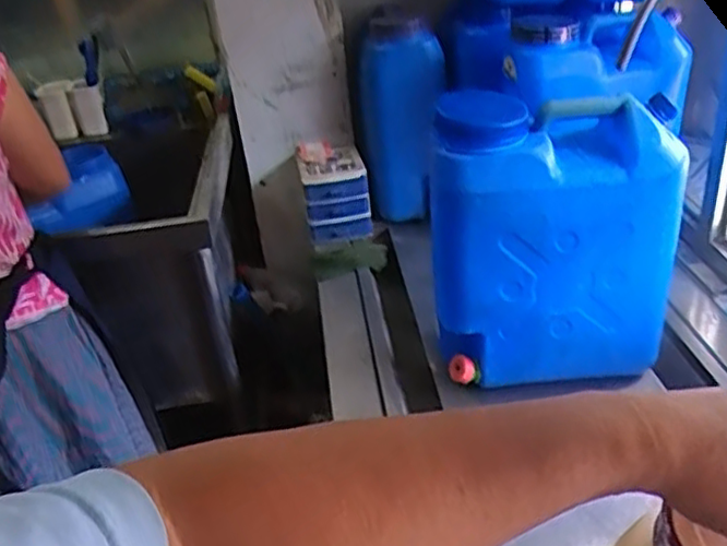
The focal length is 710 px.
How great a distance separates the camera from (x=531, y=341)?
3.485 feet

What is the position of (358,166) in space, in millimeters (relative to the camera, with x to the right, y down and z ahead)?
(-11, -239, 1588)

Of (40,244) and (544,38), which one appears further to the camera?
(544,38)

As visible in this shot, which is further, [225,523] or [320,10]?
[320,10]

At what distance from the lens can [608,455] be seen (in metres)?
0.31

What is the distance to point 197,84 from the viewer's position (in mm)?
1802

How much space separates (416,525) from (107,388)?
99.6cm

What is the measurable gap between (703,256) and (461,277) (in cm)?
65.0

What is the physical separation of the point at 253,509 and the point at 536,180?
726mm

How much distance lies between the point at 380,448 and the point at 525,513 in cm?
7.0

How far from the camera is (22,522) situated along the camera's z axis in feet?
0.77

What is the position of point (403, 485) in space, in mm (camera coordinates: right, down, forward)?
(17, 89, 297)

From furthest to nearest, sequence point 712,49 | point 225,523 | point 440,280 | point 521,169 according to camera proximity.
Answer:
point 712,49
point 440,280
point 521,169
point 225,523

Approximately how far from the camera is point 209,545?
275mm

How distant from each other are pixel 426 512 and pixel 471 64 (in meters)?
1.30

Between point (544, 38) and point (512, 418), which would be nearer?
point (512, 418)

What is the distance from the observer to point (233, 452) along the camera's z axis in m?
0.30

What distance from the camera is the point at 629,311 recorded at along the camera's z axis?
1033 mm

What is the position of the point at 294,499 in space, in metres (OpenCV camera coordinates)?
(-0.028, 0.090, 0.282)

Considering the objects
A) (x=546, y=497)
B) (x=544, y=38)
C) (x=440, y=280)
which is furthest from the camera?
(x=544, y=38)

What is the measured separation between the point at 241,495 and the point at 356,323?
115.7cm

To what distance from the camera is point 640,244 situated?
0.96 meters

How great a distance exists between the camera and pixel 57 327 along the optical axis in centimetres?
106.4
